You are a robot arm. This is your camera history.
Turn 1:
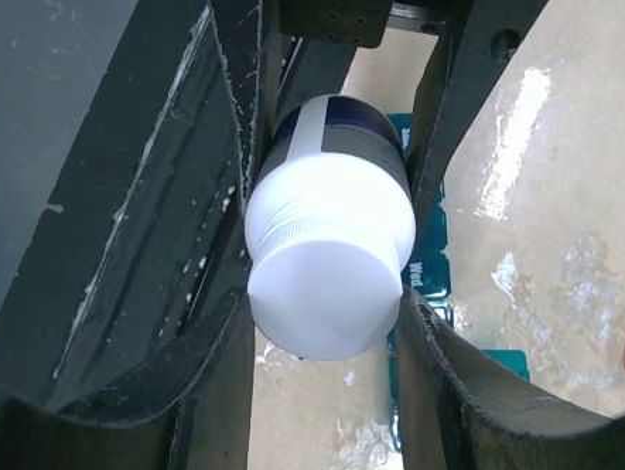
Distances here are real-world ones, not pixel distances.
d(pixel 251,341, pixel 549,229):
276 mm
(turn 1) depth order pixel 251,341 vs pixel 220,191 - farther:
pixel 220,191
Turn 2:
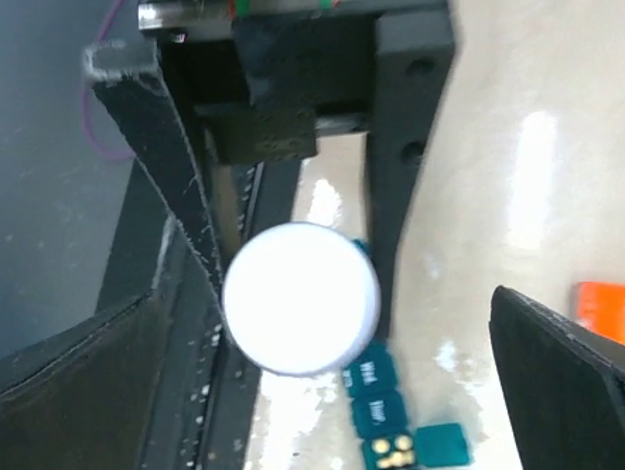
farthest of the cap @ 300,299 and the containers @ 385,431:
the containers
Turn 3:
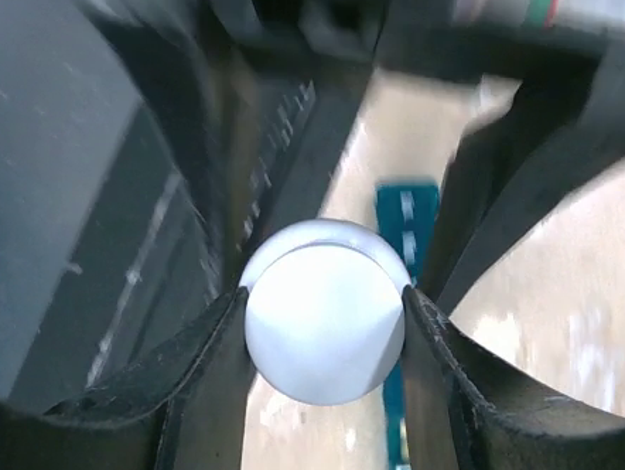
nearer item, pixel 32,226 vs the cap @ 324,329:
the cap @ 324,329
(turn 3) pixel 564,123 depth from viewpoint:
105 mm
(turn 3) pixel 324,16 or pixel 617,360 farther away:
pixel 617,360
